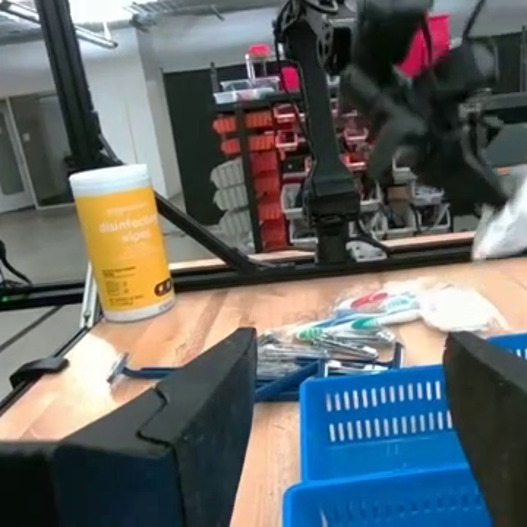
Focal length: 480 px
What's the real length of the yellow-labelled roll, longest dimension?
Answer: 20.9 centimetres
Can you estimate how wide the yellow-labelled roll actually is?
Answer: 9.8 centimetres
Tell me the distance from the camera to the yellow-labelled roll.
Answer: 62.6 centimetres
